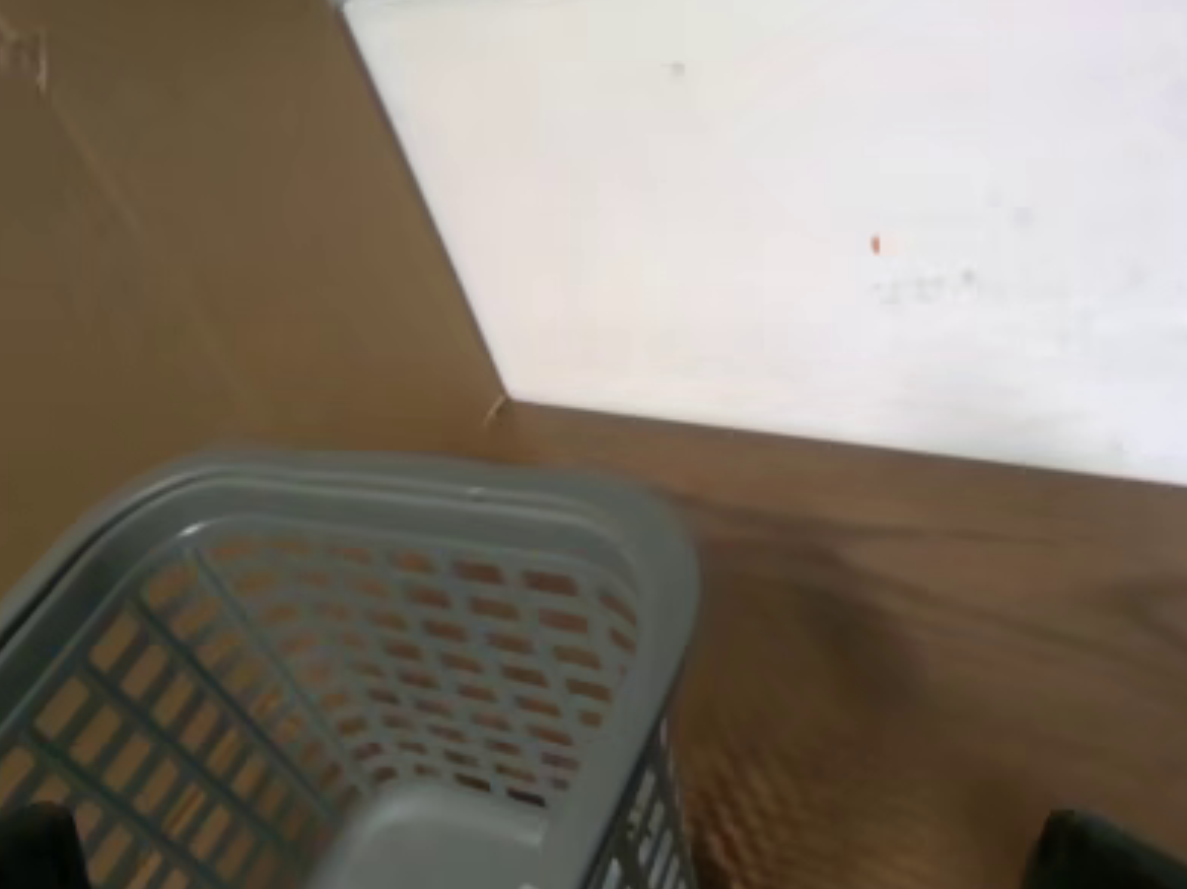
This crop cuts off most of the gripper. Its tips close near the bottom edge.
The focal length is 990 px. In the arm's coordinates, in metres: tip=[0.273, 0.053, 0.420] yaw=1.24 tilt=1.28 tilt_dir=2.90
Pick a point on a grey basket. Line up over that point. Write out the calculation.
Grey basket: at (327, 665)
Where the gripper would land: below the picture
Offset right in the picture ≈ -0.200 m
Offset up in the picture ≈ 0.278 m
Picture right, in the arm's axes = (cos(yaw), sin(yaw)) = (cos(1.24), sin(1.24)) = (0.325, 0.946)
Picture up, in the arm's axes = (-sin(yaw), cos(yaw)) = (-0.946, 0.325)
Move = offset right × picture right + offset up × picture up = -0.200 × (0.325, 0.946) + 0.278 × (-0.946, 0.325) = (-0.328, -0.099) m
New position = tip + move = (0.273, 0.053) + (-0.328, -0.099) = (-0.055, -0.046) m
Length of the move = √((-0.328)² + (-0.099)²) = 0.343 m
Lined up to begin with (within 0.02 m)? 0.343 ≥ 0.02, so no
